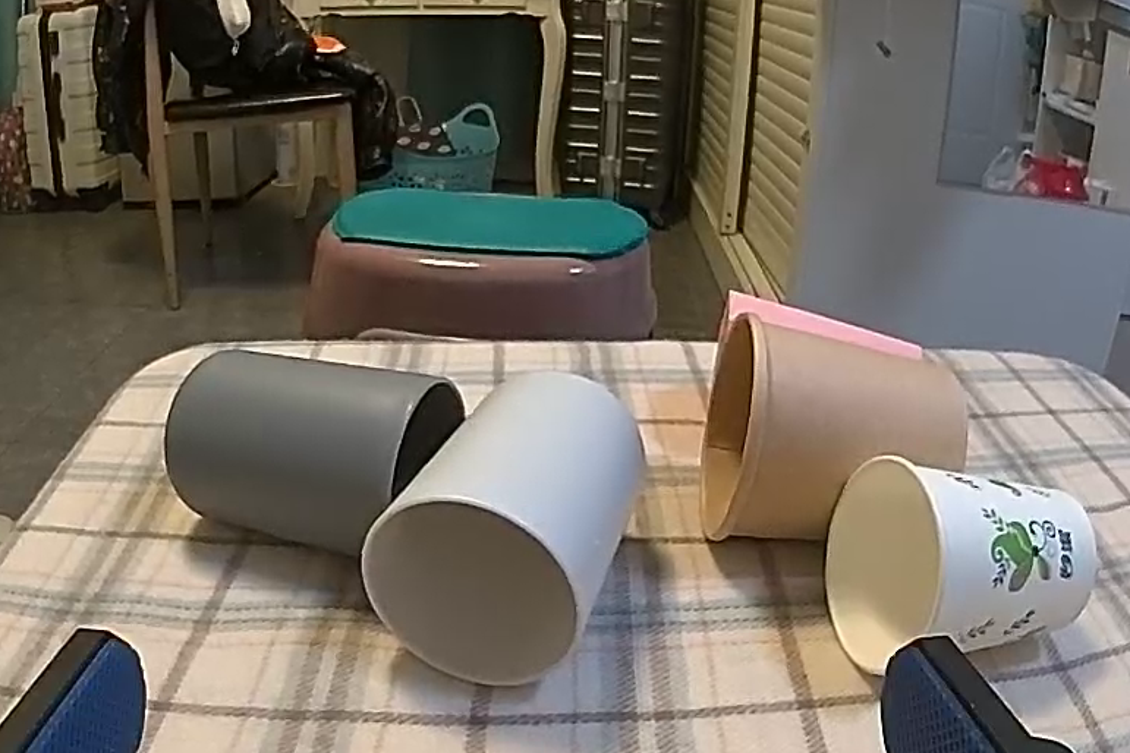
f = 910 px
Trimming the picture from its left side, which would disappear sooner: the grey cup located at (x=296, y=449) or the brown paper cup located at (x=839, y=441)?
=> The grey cup
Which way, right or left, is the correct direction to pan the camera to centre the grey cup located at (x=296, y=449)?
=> Left
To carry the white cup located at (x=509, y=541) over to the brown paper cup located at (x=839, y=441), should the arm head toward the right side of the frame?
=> Yes
